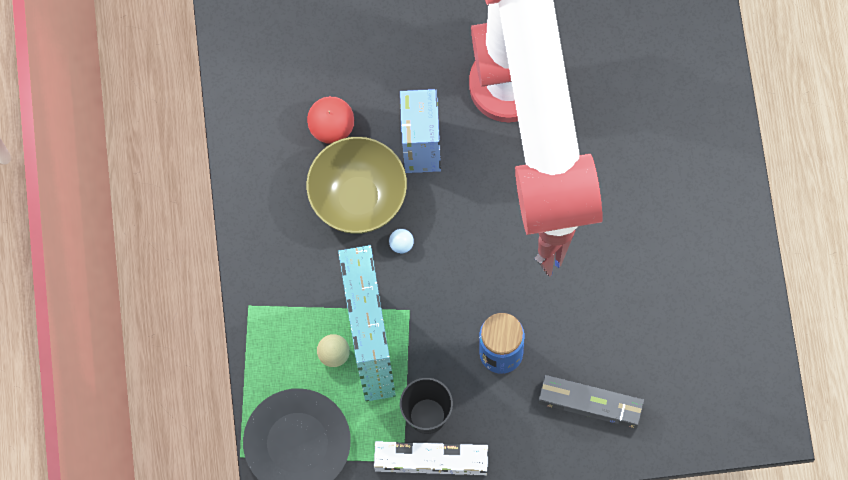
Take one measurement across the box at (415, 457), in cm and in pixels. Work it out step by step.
True span ≈ 18.9 cm
Endpoints: (375, 456), (486, 460)
Apparent span = sqrt((486 - 375)^2 + (460 - 456)^2) = 111 px
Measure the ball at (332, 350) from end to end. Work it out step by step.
True span ≈ 5.5 cm
Endpoints: (322, 362), (344, 339)
Apparent span = sqrt((344 - 322)^2 + (362 - 339)^2) = 32 px
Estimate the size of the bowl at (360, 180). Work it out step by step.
True span ≈ 17.1 cm
Endpoints: (322, 219), (390, 150)
Apparent span = sqrt((390 - 322)^2 + (219 - 150)^2) = 97 px
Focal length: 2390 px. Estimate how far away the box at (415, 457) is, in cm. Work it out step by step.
Depth = focal length * true span / apparent span = 2390 * 18.9 / 111 = 406.9 cm
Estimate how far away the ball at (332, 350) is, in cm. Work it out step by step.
Depth = focal length * true span / apparent span = 2390 * 5.5 / 32 = 410.8 cm
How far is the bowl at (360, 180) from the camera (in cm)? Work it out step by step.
Depth = focal length * true span / apparent span = 2390 * 17.1 / 97 = 421.3 cm
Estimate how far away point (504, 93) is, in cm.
421.0
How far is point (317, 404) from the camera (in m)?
4.123
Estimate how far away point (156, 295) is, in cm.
492.5
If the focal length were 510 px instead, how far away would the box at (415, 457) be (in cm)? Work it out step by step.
Depth = focal length * true span / apparent span = 510 * 18.9 / 111 = 86.8 cm
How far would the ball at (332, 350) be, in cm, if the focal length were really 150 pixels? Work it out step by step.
Depth = focal length * true span / apparent span = 150 * 5.5 / 32 = 25.8 cm
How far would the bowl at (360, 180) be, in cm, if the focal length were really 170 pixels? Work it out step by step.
Depth = focal length * true span / apparent span = 170 * 17.1 / 97 = 30.0 cm
